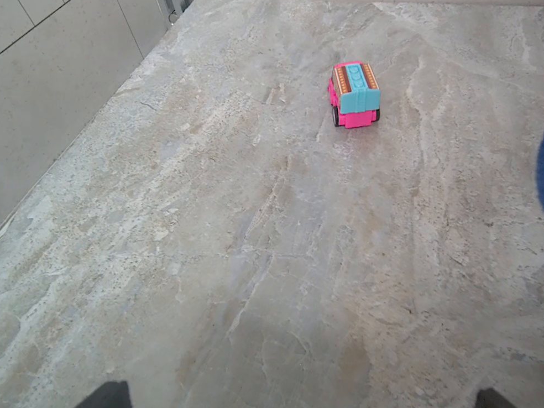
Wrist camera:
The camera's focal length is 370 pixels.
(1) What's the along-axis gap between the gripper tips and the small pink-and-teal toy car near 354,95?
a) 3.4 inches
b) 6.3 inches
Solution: b
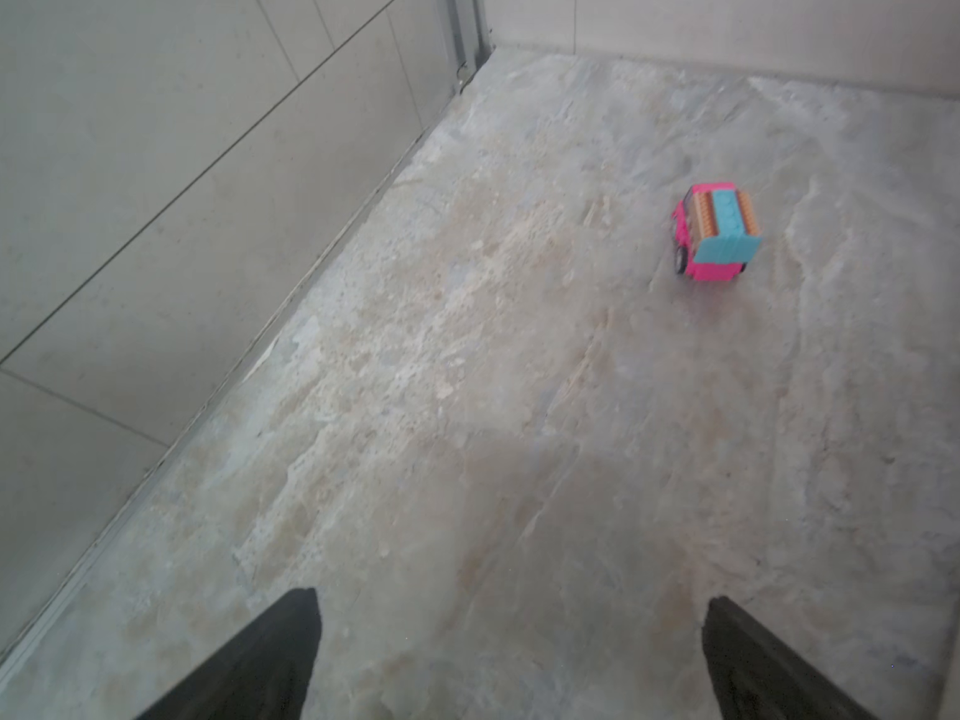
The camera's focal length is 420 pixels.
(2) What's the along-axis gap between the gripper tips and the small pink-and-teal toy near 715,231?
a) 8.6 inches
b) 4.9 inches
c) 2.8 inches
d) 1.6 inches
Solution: b
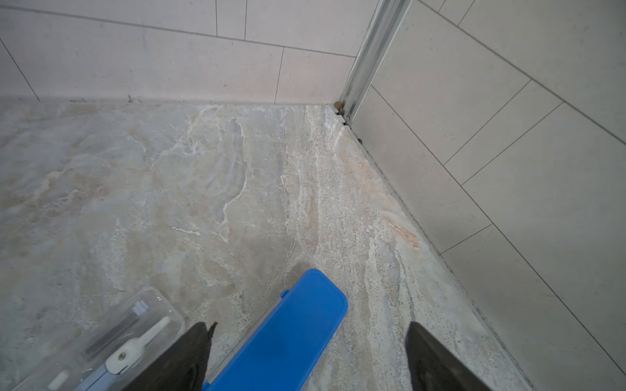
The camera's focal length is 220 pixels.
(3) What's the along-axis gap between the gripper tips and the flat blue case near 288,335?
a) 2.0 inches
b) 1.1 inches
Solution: a
